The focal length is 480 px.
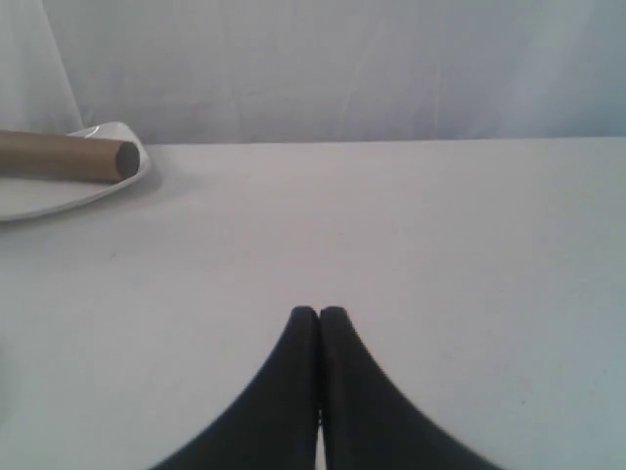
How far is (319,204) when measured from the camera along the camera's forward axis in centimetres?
55.6

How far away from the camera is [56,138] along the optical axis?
59.8cm

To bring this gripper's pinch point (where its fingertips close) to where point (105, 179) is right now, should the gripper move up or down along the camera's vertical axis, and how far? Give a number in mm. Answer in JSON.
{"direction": "up", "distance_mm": 73}

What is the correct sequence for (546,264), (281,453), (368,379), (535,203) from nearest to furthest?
(281,453), (368,379), (546,264), (535,203)

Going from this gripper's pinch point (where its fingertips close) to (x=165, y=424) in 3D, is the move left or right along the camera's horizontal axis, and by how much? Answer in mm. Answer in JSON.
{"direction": "left", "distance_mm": 95}

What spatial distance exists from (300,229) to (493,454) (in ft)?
0.925

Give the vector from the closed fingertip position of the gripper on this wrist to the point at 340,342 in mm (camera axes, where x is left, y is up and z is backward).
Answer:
(-4, 6, 23)

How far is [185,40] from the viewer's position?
68.5 centimetres

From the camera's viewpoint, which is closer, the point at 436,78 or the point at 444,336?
the point at 444,336

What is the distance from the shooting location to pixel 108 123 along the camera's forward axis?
722 millimetres

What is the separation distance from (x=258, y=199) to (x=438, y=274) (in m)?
0.234

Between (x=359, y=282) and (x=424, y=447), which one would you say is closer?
(x=424, y=447)

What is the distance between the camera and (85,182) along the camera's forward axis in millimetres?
602

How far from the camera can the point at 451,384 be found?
0.332 metres

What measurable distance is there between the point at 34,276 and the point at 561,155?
647mm

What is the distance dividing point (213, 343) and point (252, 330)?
0.103ft

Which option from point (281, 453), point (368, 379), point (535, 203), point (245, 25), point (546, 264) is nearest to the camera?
point (281, 453)

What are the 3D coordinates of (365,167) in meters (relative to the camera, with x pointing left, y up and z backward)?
(-0.071, 0.060, -0.635)

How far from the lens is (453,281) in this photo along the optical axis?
0.428 metres

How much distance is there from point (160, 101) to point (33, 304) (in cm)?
40.4

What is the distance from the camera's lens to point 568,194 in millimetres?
561

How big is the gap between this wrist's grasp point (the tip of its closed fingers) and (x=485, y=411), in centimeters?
24.2

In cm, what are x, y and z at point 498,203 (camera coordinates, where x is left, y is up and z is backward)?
(-21.1, 1.1, -54.7)

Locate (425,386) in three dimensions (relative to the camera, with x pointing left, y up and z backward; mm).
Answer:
(-78, -118, -331)

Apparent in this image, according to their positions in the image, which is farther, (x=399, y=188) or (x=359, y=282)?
(x=399, y=188)

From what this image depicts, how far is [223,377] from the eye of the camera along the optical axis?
0.343 m

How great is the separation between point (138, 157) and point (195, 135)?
0.162 meters
